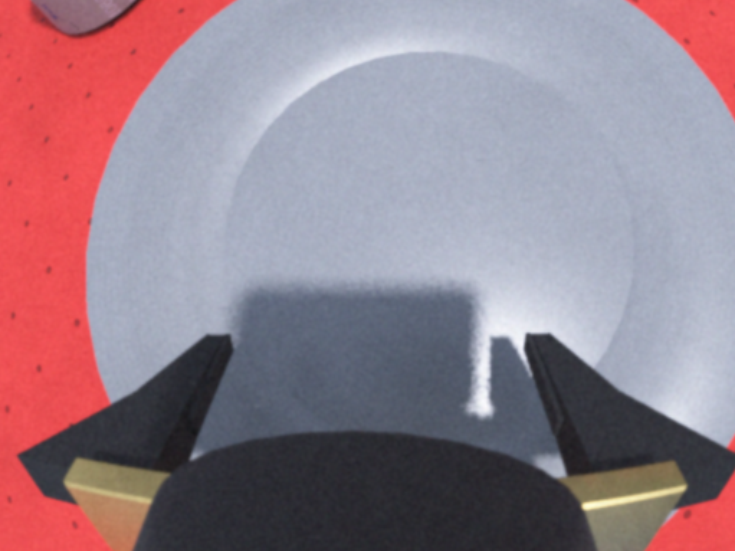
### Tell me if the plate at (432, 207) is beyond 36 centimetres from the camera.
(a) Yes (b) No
b

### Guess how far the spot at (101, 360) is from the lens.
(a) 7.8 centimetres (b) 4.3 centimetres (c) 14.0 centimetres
c

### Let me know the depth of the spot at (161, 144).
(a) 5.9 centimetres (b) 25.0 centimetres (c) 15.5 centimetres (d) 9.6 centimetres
c

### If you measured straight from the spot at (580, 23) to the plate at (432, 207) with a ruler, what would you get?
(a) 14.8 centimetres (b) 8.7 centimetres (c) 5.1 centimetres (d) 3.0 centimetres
b

